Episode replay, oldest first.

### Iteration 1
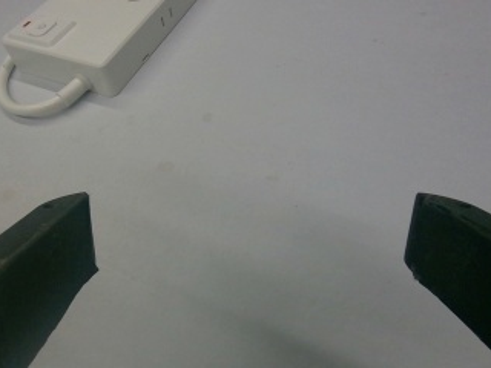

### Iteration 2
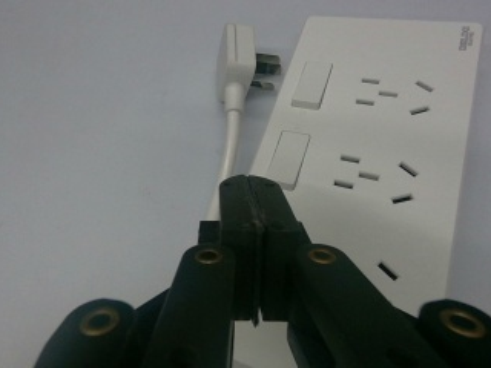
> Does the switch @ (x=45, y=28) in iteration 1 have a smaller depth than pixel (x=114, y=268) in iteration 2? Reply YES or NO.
NO

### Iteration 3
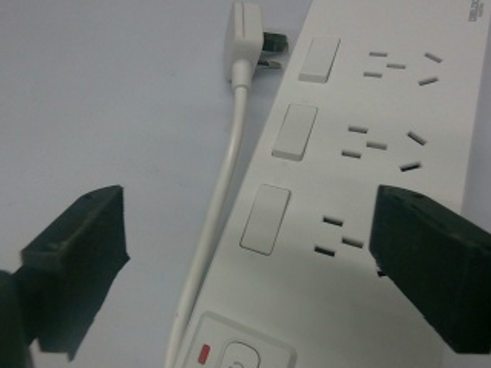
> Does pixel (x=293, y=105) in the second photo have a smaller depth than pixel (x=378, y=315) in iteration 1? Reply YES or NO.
NO
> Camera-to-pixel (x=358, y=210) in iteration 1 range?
approximately 16.9cm
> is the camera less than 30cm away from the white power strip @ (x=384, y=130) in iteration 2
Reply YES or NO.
YES
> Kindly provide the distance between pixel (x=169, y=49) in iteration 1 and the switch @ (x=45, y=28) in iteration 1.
approximately 8.3cm
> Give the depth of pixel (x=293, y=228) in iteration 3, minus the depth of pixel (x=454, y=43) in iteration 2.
-2.6cm
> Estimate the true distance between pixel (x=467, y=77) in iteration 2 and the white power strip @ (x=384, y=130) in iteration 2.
approximately 4.5cm
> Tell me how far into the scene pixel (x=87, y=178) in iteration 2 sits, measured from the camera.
approximately 20.8cm
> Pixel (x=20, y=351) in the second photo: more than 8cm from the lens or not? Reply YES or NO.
YES
